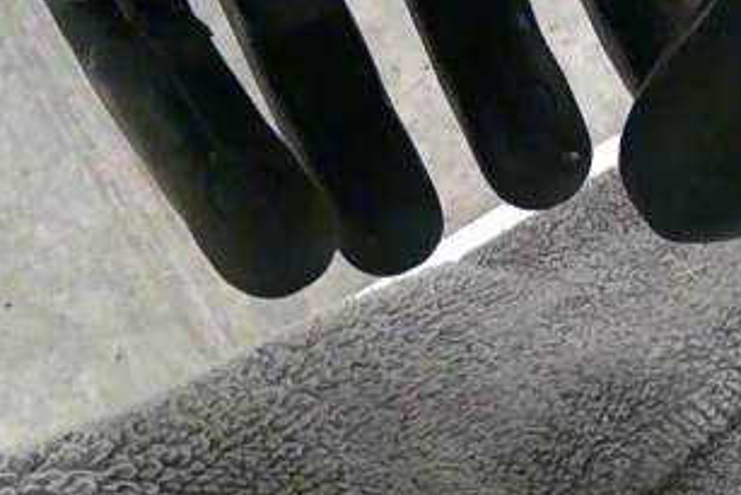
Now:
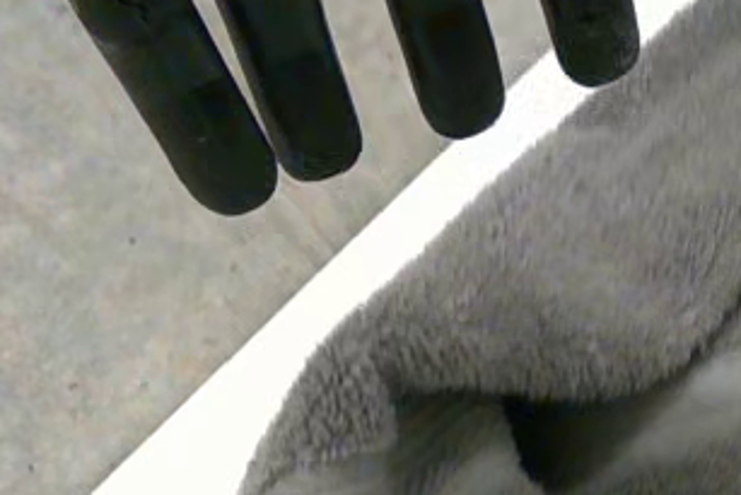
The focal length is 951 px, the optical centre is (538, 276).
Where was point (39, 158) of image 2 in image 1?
out of view
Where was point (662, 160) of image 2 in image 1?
[565, 322]
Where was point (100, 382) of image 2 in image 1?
out of view
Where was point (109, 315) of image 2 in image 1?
out of view
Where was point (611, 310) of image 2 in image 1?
out of view
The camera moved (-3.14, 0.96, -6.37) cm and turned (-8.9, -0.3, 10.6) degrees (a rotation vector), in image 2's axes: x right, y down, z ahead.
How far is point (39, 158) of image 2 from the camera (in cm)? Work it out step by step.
Same point in image 1: out of view, so can't triangulate
Estimated depth ~ 50.8 cm
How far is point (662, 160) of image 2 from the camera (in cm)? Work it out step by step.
Same point in image 1: (565, 322)
Lens distortion: small
With the camera's turn undone = (565, 322) rotated by (8.9, 0.3, -10.6) degrees = (564, 168)
Disparity in x = 564 - 662 = -98 px
Pixels from centre = 564 - 538 = 26 px
Depth = (focal length * move right - pixels from centre * move ahead) / disparity = (951 * (-3.14) - 26 * (-6.37)) / (-98) = (-2986.14 - (-165.62)) / (-98) = -2820.52 / (-98) = 28.8 cm
